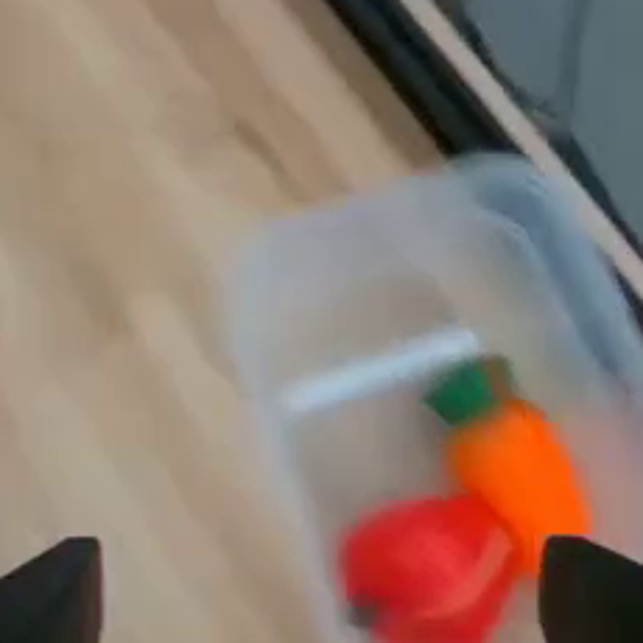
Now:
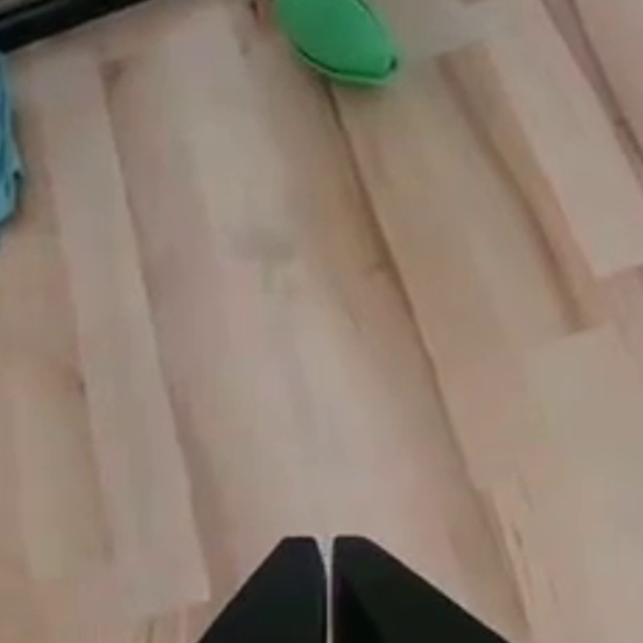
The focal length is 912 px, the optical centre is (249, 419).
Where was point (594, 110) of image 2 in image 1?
out of view
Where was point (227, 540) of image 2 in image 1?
out of view
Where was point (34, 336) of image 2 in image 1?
out of view
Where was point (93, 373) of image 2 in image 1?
out of view
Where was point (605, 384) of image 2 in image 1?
out of view
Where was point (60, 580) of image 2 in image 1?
out of view
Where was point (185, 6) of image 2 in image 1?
out of view
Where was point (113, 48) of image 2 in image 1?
out of view
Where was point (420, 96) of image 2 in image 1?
out of view
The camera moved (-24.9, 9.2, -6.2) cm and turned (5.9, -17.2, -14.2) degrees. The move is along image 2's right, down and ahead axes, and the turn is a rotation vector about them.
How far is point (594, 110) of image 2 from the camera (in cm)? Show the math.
In image 1: out of view, so can't triangulate
Depth by eye ~ 51.0 cm
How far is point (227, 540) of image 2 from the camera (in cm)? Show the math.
In image 1: out of view, so can't triangulate
Depth by eye ~ 46.2 cm
